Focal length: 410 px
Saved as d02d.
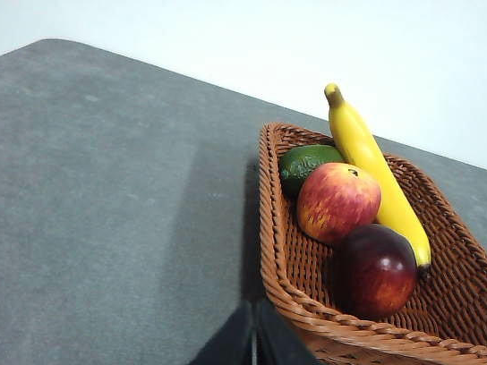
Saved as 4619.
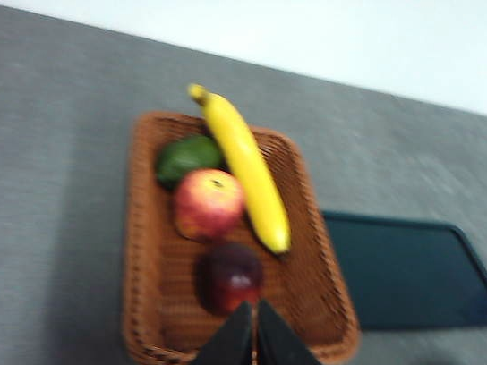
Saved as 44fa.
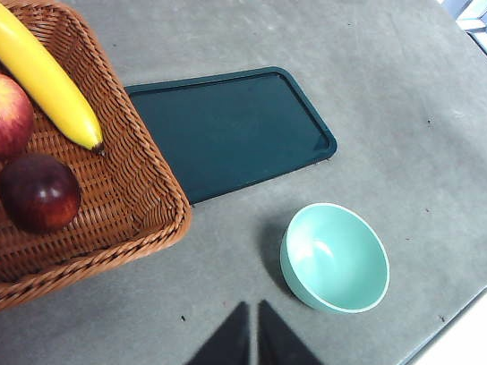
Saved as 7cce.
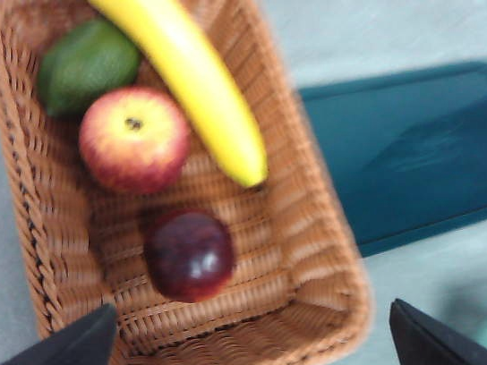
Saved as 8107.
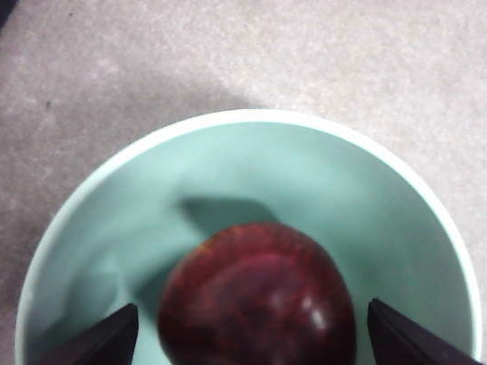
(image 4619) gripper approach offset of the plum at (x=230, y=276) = 20 centimeters.
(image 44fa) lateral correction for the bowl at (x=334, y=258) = 9 centimeters right.
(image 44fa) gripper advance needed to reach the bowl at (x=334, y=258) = 32 centimeters.
